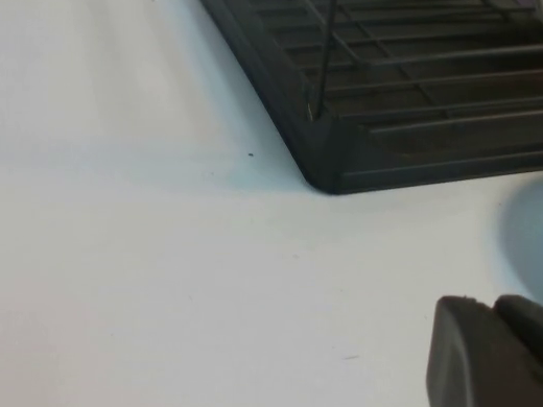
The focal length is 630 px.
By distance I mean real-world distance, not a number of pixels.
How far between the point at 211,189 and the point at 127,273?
2.94 inches

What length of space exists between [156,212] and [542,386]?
10.11 inches

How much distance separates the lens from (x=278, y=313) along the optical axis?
278 millimetres

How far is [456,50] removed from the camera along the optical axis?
48.0 cm

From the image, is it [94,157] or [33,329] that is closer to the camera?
[33,329]

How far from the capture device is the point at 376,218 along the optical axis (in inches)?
13.14

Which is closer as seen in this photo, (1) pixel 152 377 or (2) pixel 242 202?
(1) pixel 152 377

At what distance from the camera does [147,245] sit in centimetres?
30.1

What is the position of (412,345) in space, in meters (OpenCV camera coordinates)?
(0.060, 0.061, 0.274)

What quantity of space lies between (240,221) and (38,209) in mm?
102

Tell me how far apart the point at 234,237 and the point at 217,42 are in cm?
22.0

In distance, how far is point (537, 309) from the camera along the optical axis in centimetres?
10.9

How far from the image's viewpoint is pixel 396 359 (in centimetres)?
26.7

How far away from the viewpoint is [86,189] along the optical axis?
330 millimetres

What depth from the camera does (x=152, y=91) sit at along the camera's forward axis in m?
0.415

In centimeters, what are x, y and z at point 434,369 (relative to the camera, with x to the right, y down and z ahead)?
(2.9, 3.0, 11.6)

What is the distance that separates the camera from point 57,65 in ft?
1.419

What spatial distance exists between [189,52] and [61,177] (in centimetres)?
16.7

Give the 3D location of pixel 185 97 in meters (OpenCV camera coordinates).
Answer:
(-0.056, -0.069, 0.412)

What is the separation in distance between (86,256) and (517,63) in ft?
1.094
